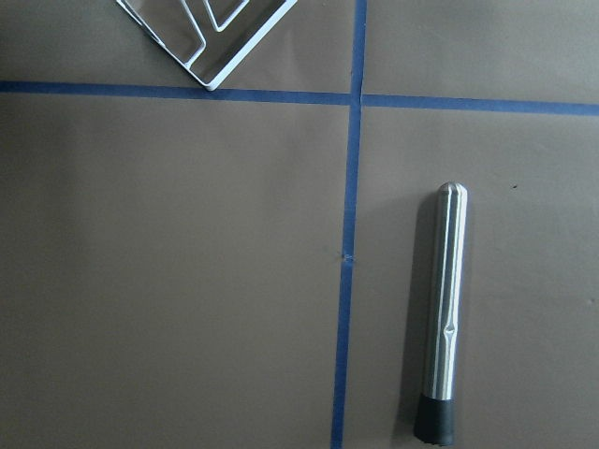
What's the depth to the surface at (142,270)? 37.1 centimeters
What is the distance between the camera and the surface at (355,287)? 36.7 centimeters
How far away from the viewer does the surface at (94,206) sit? 37.1 centimeters
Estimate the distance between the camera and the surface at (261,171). 36.8 centimeters
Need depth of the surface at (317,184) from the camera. 36.7 centimeters
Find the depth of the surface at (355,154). 36.6 centimeters
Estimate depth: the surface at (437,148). 36.4 centimeters
